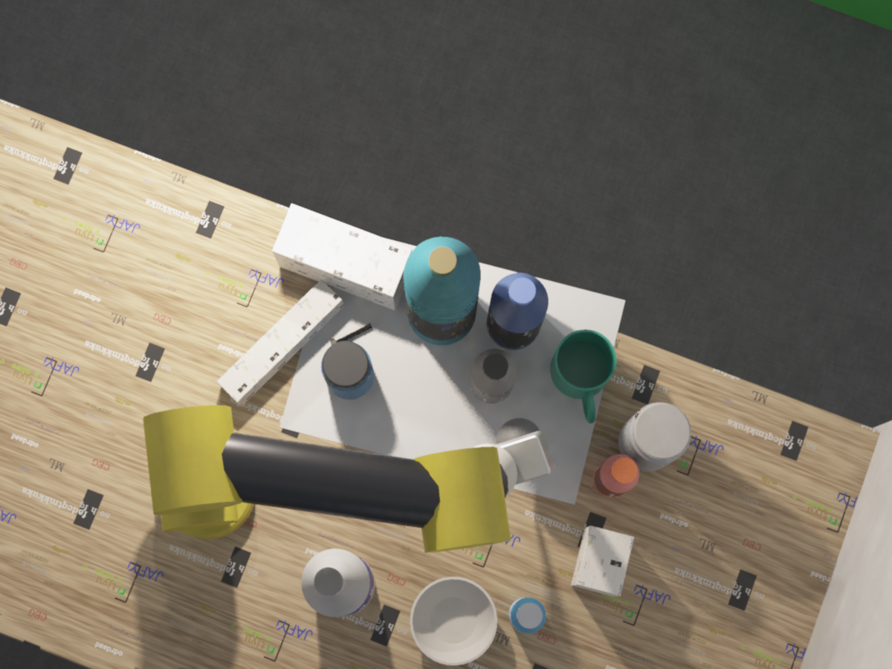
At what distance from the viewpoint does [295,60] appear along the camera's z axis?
118.47 inches

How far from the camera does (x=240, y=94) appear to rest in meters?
2.998

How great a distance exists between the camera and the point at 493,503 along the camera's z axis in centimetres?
161.6

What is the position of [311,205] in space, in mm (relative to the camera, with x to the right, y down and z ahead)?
(-252, -241, 2963)

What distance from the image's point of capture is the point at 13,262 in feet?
6.682

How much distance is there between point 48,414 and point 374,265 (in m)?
0.458

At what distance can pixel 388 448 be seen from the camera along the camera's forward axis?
1999mm

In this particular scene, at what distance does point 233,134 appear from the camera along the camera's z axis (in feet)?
9.791

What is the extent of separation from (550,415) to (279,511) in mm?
361

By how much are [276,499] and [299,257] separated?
0.434m

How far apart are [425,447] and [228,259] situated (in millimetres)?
350

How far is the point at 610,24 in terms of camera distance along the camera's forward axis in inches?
119.07

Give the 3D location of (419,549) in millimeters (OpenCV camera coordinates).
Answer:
(-33, 268, 1979)

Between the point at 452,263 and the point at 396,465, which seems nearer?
the point at 396,465

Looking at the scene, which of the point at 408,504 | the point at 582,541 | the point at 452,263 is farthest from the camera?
the point at 582,541

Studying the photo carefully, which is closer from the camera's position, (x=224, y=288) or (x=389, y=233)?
(x=224, y=288)

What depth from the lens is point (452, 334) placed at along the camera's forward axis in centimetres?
194.7
